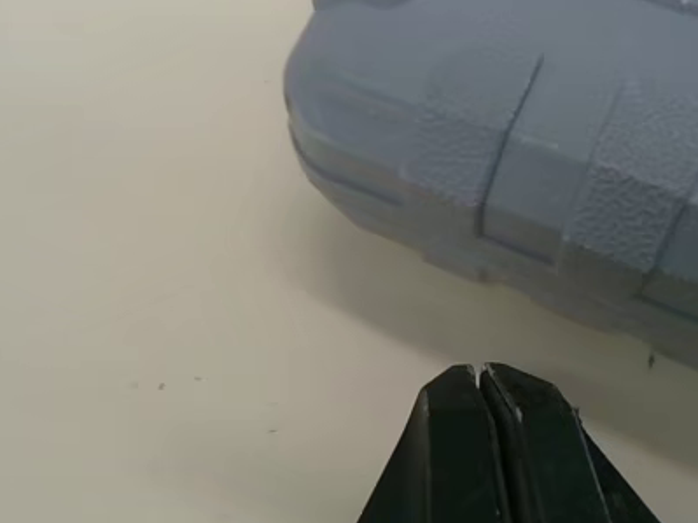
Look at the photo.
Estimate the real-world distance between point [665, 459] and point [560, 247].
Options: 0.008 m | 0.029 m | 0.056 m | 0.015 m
0.056 m

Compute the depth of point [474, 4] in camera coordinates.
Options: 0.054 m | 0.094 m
0.094 m

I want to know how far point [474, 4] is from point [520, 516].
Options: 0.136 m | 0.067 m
0.067 m

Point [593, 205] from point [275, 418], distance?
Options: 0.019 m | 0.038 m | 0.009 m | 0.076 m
0.076 m

